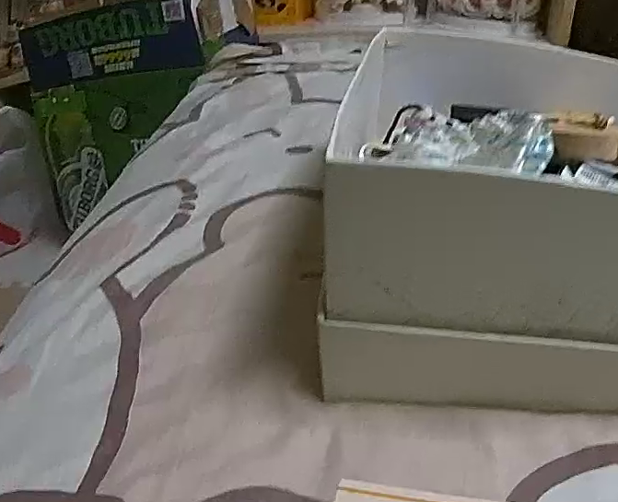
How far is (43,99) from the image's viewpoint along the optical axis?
732 millimetres

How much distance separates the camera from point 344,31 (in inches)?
33.65

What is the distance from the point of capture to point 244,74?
64.9 cm

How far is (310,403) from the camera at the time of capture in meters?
0.250

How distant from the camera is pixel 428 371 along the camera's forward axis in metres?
0.232

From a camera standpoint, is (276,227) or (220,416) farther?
(276,227)

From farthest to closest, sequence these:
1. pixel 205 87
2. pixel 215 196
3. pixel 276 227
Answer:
pixel 205 87 > pixel 215 196 > pixel 276 227

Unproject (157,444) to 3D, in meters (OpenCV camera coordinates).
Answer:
(-0.068, 0.078, 0.230)

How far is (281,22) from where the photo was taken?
908 millimetres

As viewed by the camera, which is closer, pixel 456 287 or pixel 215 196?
pixel 456 287

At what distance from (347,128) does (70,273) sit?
8.38 inches

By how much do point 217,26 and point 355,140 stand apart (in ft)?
1.677

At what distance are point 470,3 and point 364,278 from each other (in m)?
0.782

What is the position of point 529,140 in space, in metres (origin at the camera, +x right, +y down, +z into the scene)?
(0.100, -0.057, 0.254)

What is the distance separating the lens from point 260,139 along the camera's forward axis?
0.501 metres

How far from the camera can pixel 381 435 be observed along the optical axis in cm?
23.1

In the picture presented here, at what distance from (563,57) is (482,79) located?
6.5cm

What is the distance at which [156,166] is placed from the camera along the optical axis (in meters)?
0.475

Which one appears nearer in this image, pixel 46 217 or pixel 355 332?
pixel 355 332

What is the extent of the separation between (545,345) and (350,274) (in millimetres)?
85

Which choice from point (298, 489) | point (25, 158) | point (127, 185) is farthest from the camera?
point (25, 158)

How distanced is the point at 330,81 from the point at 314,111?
0.085 metres

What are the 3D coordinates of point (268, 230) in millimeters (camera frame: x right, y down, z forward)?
(-27, -14, 374)
